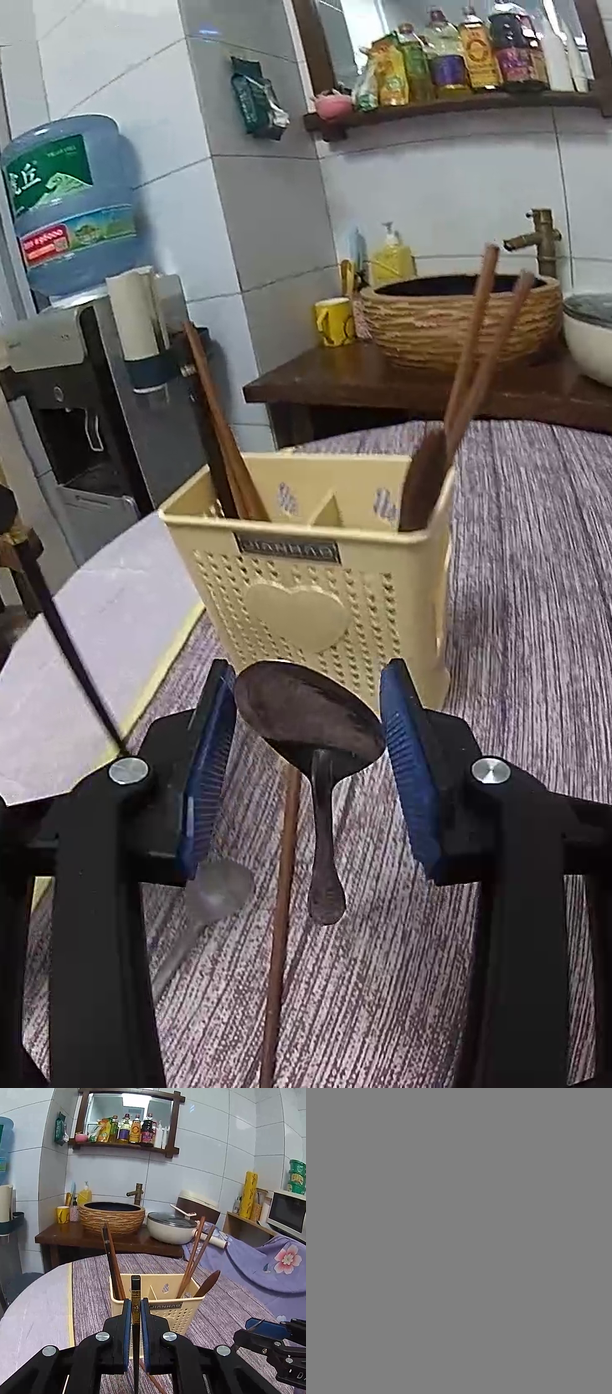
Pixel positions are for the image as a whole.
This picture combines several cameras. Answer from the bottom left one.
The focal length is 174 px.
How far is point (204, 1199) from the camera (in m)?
1.016
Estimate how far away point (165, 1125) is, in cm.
96.4
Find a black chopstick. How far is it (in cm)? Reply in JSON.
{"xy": [136, 1323], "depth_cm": 11.4}
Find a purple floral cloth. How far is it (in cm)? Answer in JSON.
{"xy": [284, 1266], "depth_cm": 61.2}
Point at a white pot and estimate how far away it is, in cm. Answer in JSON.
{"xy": [172, 1230], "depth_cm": 83.8}
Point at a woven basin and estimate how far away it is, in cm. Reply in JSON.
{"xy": [113, 1216], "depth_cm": 81.6}
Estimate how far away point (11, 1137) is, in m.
0.579
